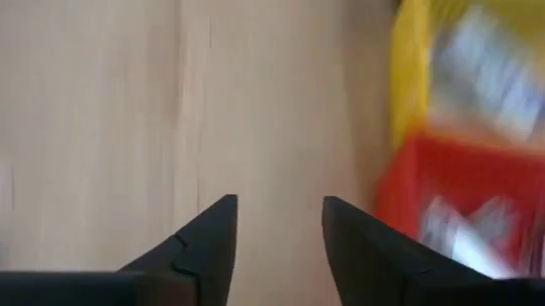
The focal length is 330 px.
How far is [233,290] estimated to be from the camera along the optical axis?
0.578ft

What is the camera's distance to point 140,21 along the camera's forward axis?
0.220 meters

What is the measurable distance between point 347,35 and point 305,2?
1.62 inches

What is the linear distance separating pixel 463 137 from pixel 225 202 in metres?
0.129

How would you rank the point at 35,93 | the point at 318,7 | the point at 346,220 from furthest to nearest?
the point at 318,7
the point at 35,93
the point at 346,220

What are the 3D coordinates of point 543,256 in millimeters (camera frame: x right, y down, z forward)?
(164, 63, 206)

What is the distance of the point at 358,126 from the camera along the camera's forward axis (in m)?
0.223

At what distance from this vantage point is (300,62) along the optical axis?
23.2 centimetres

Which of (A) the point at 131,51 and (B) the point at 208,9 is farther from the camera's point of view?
(B) the point at 208,9

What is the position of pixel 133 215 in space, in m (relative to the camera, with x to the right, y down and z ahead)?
(-0.077, 0.035, 0.179)

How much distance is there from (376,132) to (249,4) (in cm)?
13.1

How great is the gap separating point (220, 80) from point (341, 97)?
8.3 cm

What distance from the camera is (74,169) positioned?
0.181 m

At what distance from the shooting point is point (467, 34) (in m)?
0.231

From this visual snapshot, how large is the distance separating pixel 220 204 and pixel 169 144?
114mm

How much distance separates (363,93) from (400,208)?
0.341 feet

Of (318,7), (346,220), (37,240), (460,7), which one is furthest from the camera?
(318,7)

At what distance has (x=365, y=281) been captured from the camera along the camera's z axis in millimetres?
76

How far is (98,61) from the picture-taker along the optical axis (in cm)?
20.5

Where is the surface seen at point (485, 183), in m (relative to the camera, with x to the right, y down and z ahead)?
(0.119, 0.017, 0.188)

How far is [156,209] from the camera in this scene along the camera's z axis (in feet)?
0.598

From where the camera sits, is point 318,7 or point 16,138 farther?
point 318,7

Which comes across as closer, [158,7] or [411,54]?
[411,54]
